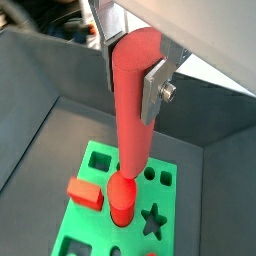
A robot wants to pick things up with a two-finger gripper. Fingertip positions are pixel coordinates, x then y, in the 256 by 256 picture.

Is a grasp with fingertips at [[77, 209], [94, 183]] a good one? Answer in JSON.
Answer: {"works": true}

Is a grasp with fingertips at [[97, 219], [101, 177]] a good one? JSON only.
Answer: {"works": false, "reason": "blocked"}

